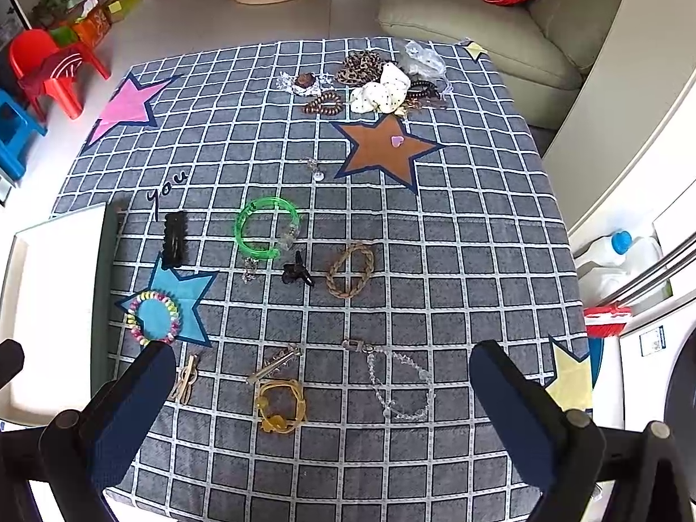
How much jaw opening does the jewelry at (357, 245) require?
Roughly 4.1 centimeters.

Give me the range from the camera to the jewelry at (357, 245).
Roughly 38.4 centimeters.

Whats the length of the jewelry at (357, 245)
Roughly 6.7 centimeters.

